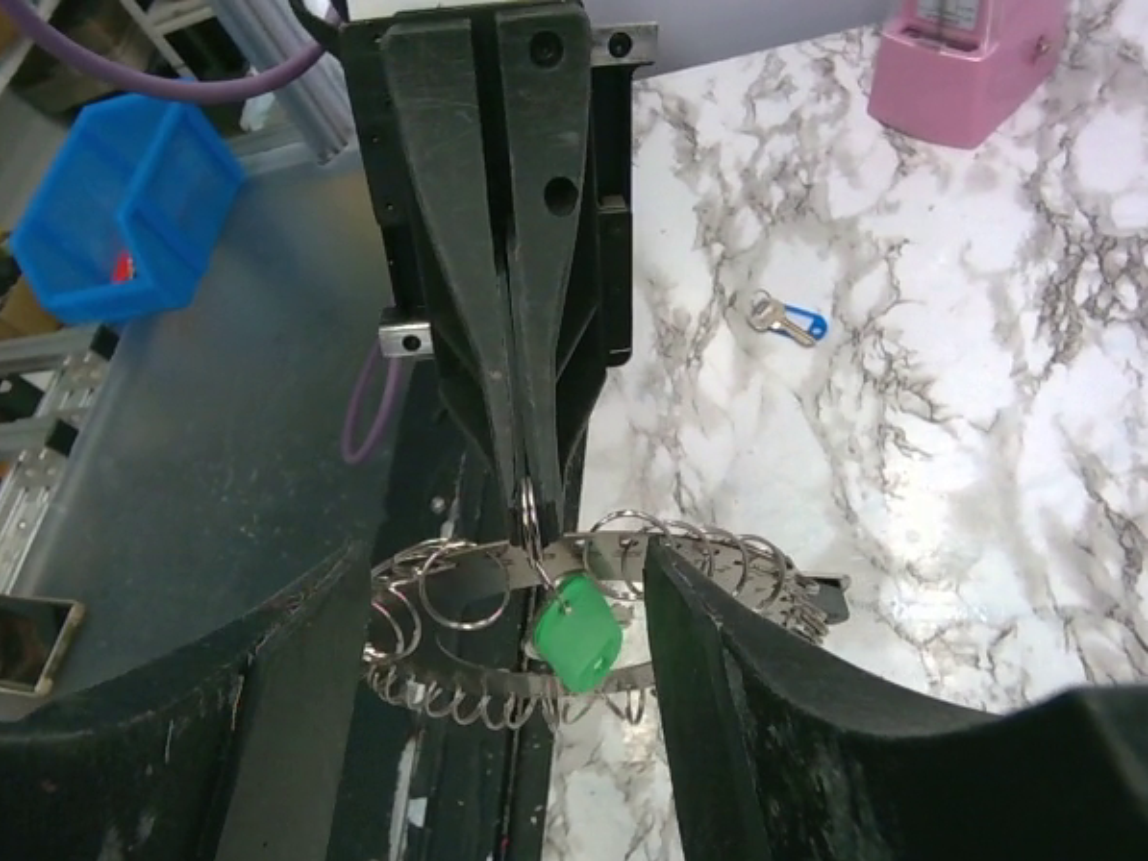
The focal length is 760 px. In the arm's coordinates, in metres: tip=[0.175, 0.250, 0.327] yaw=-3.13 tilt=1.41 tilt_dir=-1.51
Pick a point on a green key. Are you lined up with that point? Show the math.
Green key: at (577, 635)
Going straight down, the gripper lands at: (553, 613)
Gap right in the picture: about 0.004 m
Gap up in the picture: about -0.004 m
Picture right, in the arm's axes = (cos(yaw), sin(yaw)) = (cos(-3.13), sin(-3.13)) = (-1.000, -0.012)
Picture up, in the arm's axes = (-sin(yaw), cos(yaw)) = (0.012, -1.000)
Move = gap right * picture right + gap up * picture up = 0.004 * (-1.000, -0.012) + (-0.004) * (0.012, -1.000) = (-0.004, 0.004) m
Goal = tip + move = (0.175, 0.250) + (-0.004, 0.004) = (0.171, 0.254) m
Length of the move = sqrt((-0.004)^2 + 0.004^2) = 0.006 m
Lined up (within 0.02 m)? 0.006 < 0.02, so yes
